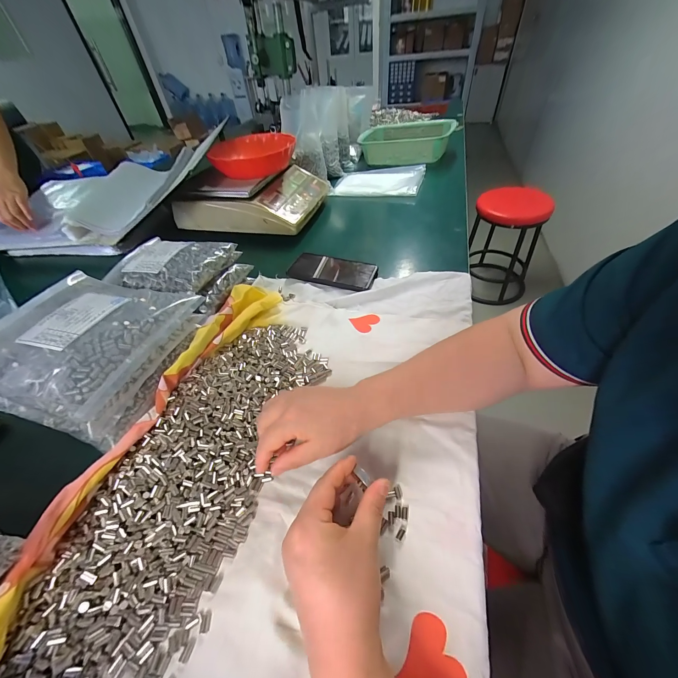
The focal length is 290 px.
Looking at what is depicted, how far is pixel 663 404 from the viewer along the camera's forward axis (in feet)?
0.61

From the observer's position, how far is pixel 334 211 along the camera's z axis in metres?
0.80

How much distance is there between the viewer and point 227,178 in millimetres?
694

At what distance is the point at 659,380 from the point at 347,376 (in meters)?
0.28

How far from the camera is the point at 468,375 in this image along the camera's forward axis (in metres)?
0.31

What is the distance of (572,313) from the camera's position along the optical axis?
0.884 feet

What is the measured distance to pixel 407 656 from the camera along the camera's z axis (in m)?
0.21

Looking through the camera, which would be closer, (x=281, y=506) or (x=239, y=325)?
(x=281, y=506)

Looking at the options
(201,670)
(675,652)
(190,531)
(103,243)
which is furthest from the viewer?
(103,243)

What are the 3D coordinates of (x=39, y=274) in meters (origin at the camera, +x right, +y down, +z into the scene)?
(-0.769, -0.165, 0.737)

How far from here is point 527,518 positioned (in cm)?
39.7

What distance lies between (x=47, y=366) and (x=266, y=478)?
25.3 centimetres

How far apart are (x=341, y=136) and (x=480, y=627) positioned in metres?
1.15

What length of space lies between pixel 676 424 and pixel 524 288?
167.2 cm

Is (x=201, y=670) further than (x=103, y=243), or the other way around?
(x=103, y=243)

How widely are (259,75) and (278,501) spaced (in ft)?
5.25

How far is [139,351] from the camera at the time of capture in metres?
0.33

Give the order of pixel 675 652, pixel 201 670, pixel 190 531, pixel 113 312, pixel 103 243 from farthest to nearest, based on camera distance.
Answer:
1. pixel 103 243
2. pixel 113 312
3. pixel 190 531
4. pixel 201 670
5. pixel 675 652

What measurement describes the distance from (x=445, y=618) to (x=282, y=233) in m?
0.66

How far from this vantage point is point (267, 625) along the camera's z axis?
0.22 meters

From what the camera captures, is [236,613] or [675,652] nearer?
[675,652]

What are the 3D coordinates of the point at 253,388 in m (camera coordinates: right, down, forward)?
(-0.109, 0.064, 0.367)

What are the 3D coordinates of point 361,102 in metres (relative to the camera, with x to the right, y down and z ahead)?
(0.080, -0.832, 1.013)
